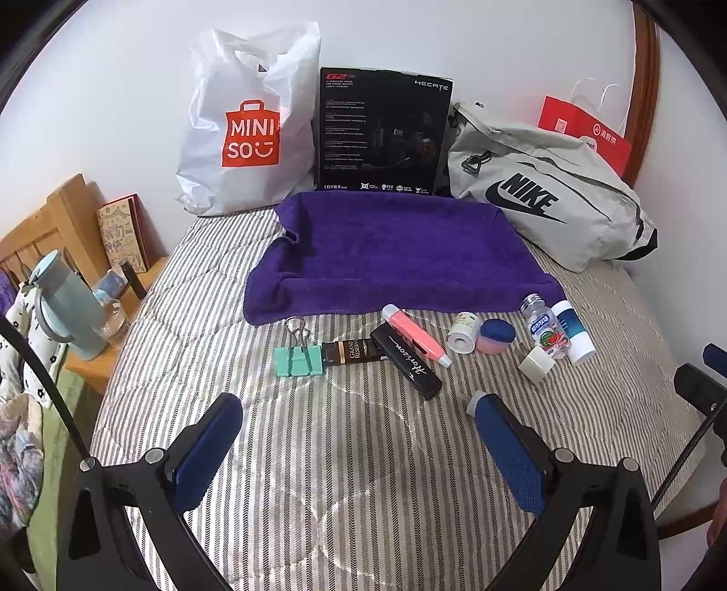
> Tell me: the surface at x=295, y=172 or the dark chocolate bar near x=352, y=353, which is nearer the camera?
the dark chocolate bar near x=352, y=353
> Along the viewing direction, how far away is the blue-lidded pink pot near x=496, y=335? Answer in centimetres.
24.3 centimeters
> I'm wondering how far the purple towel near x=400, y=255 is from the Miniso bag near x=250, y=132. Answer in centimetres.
27.5 centimeters
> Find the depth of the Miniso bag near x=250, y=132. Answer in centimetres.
30.7 centimeters
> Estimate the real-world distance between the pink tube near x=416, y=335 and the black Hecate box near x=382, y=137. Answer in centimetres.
33.7 centimeters
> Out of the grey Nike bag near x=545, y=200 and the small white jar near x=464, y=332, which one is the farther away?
the grey Nike bag
